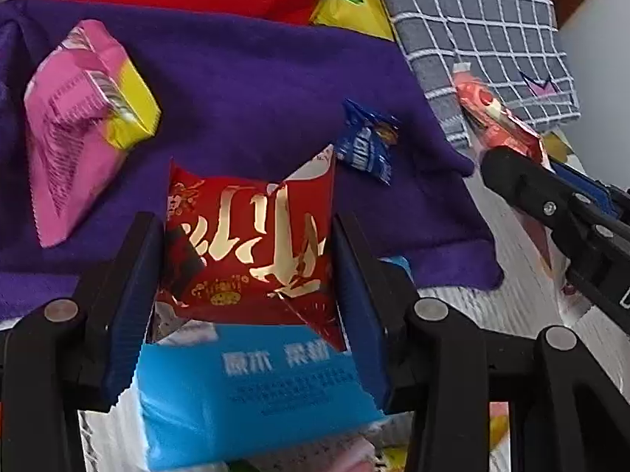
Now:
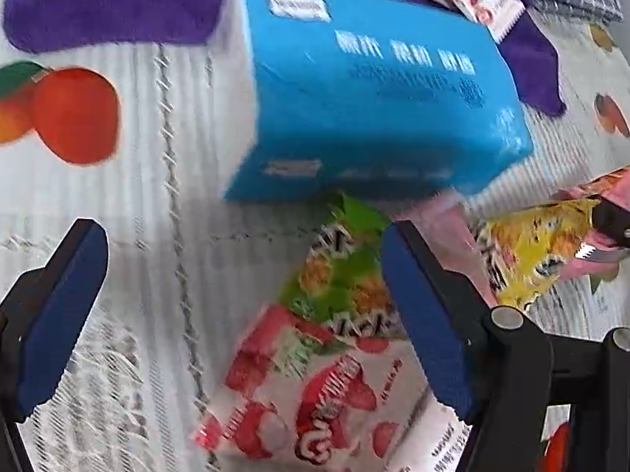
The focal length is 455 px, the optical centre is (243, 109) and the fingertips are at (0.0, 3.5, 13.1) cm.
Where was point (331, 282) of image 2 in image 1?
out of view
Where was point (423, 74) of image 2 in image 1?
[316, 373]
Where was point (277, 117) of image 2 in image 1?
[166, 450]
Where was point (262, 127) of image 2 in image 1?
[152, 463]
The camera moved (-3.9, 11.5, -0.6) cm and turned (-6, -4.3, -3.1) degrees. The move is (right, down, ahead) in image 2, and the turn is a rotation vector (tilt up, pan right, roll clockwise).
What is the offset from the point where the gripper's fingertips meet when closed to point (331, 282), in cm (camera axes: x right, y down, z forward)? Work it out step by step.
Match in image 1: out of view, so can't triangulate
Estimated depth ≈ 16.1 cm
Right of the camera ≈ 3.4 cm
Down from the camera ≈ 6.5 cm
Offset = (right, down, depth) - fingertips = (3.4, 6.5, 16.1) - (0.0, 3.5, 13.1) = (3.4, 3.0, 3.0) cm
Would the fingertips close on that exact spot? no
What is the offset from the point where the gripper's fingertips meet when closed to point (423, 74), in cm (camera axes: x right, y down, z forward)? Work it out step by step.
Match in image 1: (316, 373)
Lens distortion: too large to triangulate
Estimated depth ≈ 19.0 cm
Right of the camera ≈ 8.0 cm
Down from the camera ≈ -1.5 cm
Offset = (right, down, depth) - fingertips = (8.0, -1.5, 19.0) - (0.0, 3.5, 13.1) = (8.0, -5.0, 5.9) cm
Would the fingertips close on that exact spot? no
